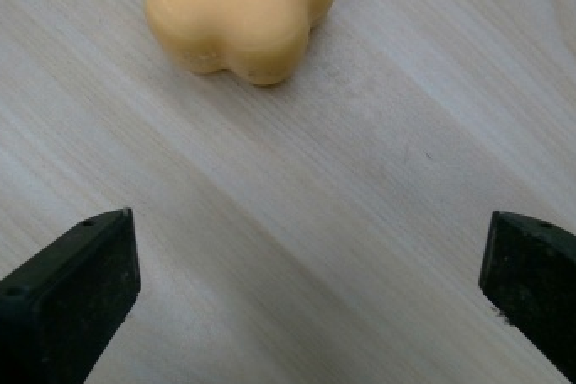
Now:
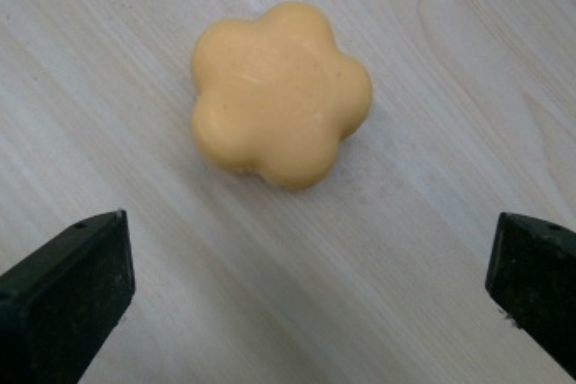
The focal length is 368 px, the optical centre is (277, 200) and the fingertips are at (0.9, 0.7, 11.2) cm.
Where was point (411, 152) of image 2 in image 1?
[400, 37]
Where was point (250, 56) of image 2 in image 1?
out of view
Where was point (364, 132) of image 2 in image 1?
[344, 19]
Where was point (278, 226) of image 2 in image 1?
[260, 129]
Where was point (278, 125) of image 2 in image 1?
out of view
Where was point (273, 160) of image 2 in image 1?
[233, 34]
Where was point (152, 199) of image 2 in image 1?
[123, 114]
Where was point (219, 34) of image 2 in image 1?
out of view
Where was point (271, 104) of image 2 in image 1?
out of view
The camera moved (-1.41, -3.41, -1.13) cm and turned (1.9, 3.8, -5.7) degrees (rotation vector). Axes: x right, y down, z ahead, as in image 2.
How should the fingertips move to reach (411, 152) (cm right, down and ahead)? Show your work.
Match in image 1: (400, 37)
Lens distortion: small
Corrected for the turn = (400, 37) rotated by (-1.9, -3.8, 5.7) degrees = (386, 66)
Disparity in y = 66 - 152 = -86 px
Pixels from centre = 66 - 200 = -134 px
Depth = (focal length * move down - pixels from centre * move ahead) / disparity = (368 * (-3.41) - (-134) * (-1.13)) / (-86) = (-1254.88 - 151.42) / (-86) = -1406.3 / (-86) = 16.4 cm
Right of the camera = (x - centre x) * depth / focal length = (411 - 277) * 16.4 / 368 = 6.0 cm
Down from the camera = (y - centre y) * depth / focal length = (152 - 200) * 16.4 / 368 = -2.1 cm
From the fingertips = (right, down, depth) - fingertips = (6.0, -2.1, 16.4) - (0.9, 0.7, 11.2) = (5.1, -2.8, 5.2) cm
Would closing now pinch that exact spot? no
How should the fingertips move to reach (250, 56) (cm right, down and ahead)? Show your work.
Match in image 1: out of view, so can't triangulate
Depth ≈ 12.0 cm
Right of the camera = (x - centre x) * depth / focal length = (250 - 277) * 12.0 / 368 = -0.9 cm
Down from the camera = (y - centre y) * depth / focal length = (56 - 200) * 12.0 / 368 = -4.7 cm
From the fingertips = (right, down, depth) - fingertips = (-0.9, -4.7, 12.0) - (0.9, 0.7, 11.2) = (-1.8, -5.4, 0.8) cm
Would closing now pinch that exact spot? no
